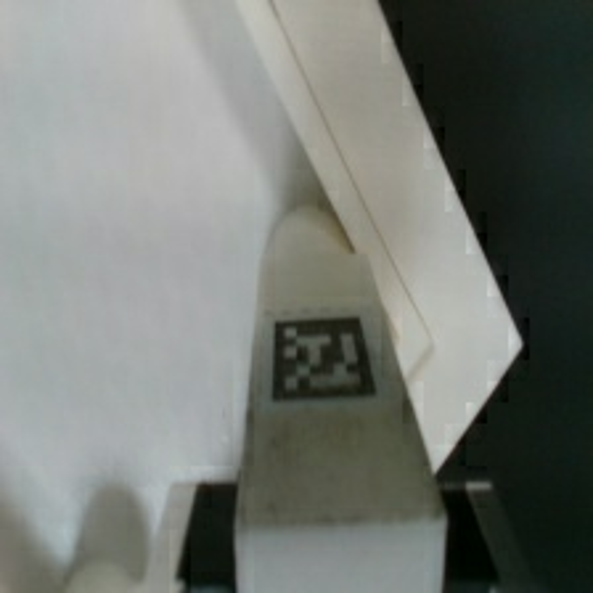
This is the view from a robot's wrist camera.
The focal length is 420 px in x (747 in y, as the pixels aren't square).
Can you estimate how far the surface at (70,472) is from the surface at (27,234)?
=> 55 millimetres
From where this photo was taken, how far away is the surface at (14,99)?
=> 135 millimetres
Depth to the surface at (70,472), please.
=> 164 millimetres
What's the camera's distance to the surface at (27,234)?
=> 144 millimetres
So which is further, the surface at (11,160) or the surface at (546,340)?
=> The surface at (546,340)
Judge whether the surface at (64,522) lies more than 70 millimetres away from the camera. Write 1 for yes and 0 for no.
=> 1
